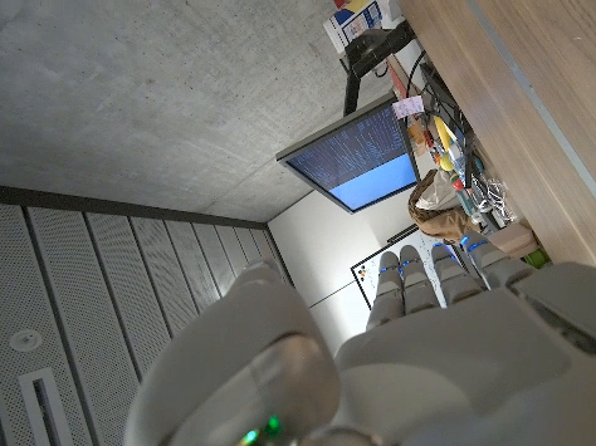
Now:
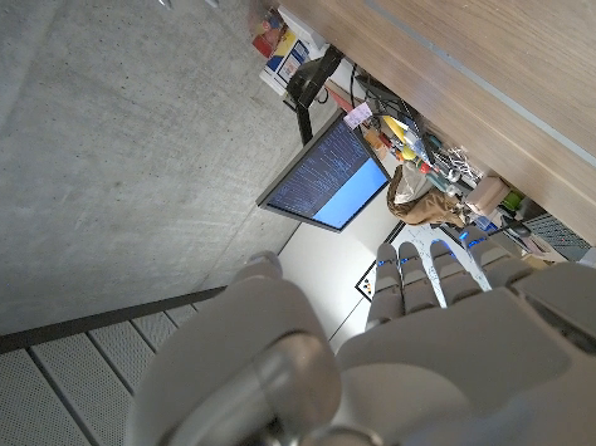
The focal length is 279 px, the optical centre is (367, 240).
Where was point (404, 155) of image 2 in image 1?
[442, 162]
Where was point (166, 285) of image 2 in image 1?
[172, 197]
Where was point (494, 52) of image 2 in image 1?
[590, 108]
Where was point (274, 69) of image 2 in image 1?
[340, 23]
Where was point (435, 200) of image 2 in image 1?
[457, 220]
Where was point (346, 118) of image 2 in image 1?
[395, 105]
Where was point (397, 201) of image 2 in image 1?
[419, 205]
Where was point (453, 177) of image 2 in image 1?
[483, 208]
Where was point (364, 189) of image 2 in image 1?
[389, 181]
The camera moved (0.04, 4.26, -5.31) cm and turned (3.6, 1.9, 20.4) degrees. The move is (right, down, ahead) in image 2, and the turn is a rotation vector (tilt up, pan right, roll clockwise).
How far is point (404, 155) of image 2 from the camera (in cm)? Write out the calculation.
Same point in image 1: (442, 162)
Lens distortion: small, but non-square pixels can throw off triangulation
Depth by eye ≈ 122.2 cm
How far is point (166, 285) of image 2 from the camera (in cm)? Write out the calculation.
Same point in image 1: (172, 197)
Lens distortion: small
With the camera's turn undone = (172, 197) rotated by (-3.6, -1.9, -20.4) degrees = (158, 287)
Disparity in x = 158 - 166 = -8 px, too small to triangulate
Depth by eye ≈ 172.7 cm
